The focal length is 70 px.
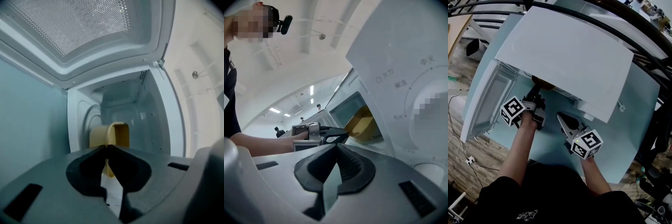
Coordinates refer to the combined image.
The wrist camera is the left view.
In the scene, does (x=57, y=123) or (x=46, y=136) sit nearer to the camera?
(x=46, y=136)

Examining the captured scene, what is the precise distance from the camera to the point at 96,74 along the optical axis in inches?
5.03

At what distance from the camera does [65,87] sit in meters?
0.138

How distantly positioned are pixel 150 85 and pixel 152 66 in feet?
0.140

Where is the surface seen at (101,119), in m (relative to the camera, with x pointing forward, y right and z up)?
(0.285, -0.047, -0.032)

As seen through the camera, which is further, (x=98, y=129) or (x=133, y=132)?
(x=133, y=132)

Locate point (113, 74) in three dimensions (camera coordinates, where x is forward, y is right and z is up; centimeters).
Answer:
(13.3, 0.5, 7.9)

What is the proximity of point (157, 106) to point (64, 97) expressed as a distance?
23.0 centimetres

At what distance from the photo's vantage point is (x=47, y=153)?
0.086 m

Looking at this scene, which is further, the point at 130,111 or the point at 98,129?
the point at 130,111

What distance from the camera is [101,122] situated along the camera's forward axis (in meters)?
0.284

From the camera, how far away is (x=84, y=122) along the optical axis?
0.519 feet

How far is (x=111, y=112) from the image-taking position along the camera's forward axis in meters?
0.396

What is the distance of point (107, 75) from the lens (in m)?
0.135

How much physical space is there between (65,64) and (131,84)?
0.582 ft

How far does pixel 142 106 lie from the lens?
293 millimetres

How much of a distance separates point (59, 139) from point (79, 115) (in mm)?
75
